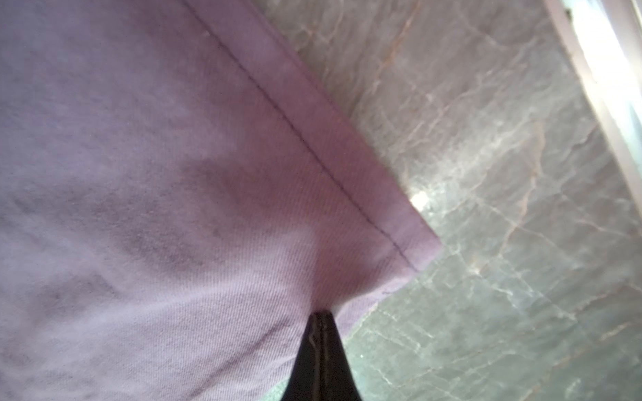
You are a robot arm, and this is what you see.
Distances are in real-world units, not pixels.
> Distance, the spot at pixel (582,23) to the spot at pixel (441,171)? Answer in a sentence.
Measured in 3D, the distance from the spot at pixel (582,23) to the spot at pixel (441,171) is 2.3 inches.
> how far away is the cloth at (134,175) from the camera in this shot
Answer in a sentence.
The cloth at (134,175) lies at roughly 3.3 inches from the camera.
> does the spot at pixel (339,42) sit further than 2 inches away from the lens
Yes
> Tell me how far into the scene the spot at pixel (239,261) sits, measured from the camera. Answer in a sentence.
The camera sees the spot at pixel (239,261) at a depth of 3.9 inches.
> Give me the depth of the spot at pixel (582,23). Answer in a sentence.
Looking through the camera, the spot at pixel (582,23) is about 2.9 inches away.
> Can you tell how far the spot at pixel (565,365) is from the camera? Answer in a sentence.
The camera is separated from the spot at pixel (565,365) by 5.2 inches.
